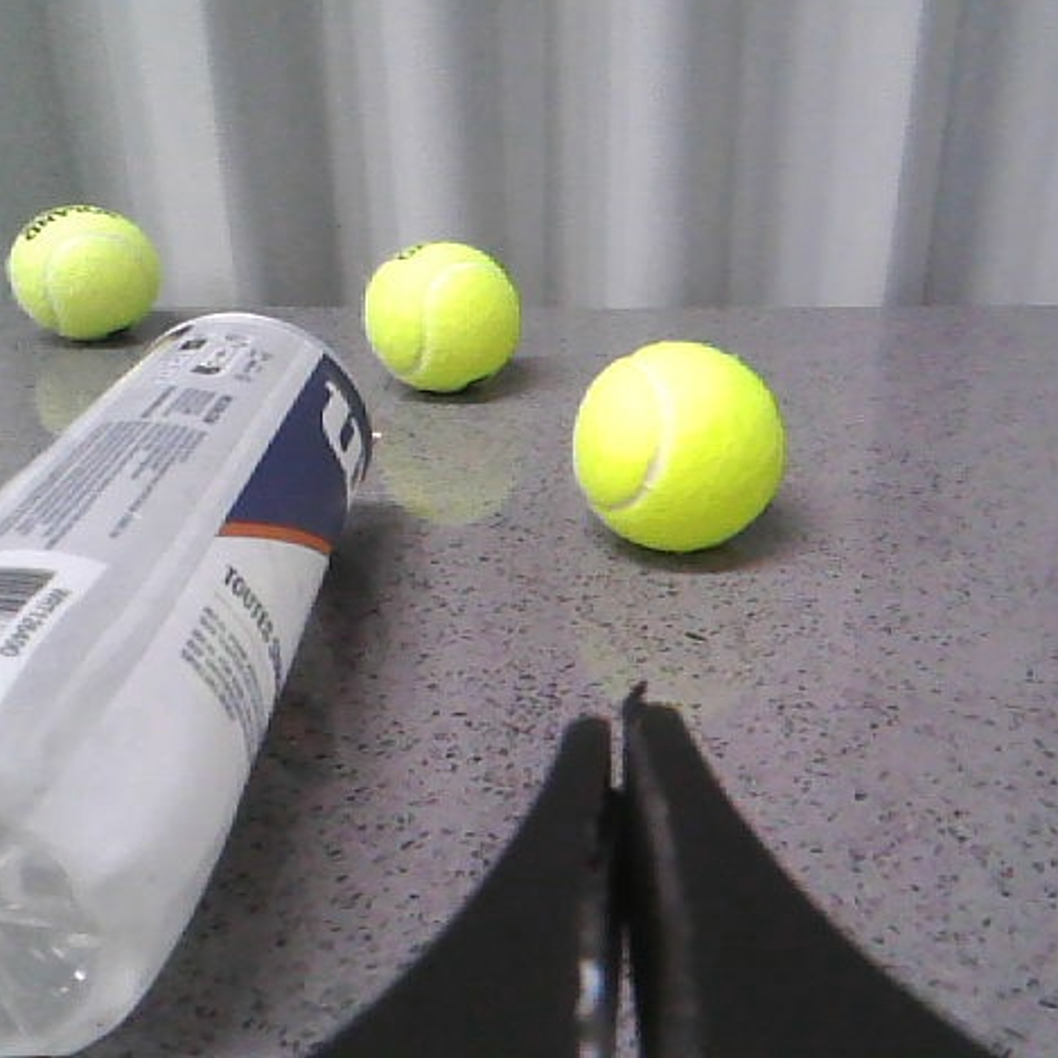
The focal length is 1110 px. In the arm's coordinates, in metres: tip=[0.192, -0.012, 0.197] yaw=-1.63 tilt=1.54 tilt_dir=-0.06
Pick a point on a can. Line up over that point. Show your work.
Can: at (104, 655)
Where the gripper would land: below the image
Offset right in the image ≈ -0.086 m
Offset up in the image ≈ 0.063 m
Image right, in the arm's axes = (cos(yaw), sin(yaw)) = (cos(-1.63), sin(-1.63)) = (-0.059, -0.998)
Image up, in the arm's axes = (-sin(yaw), cos(yaw)) = (0.998, -0.059)
Move = offset right × image right + offset up × image up = -0.086 × (-0.059, -0.998) + 0.063 × (0.998, -0.059) = (0.068, 0.082) m
Goal = tip + move = (0.192, -0.012) + (0.068, 0.082) = (0.260, 0.070) m
Distance to move = √(0.068² + 0.082²) = 0.107 m
Lined up to begin with (within 0.02 m)? 0.107 ≥ 0.02, so no
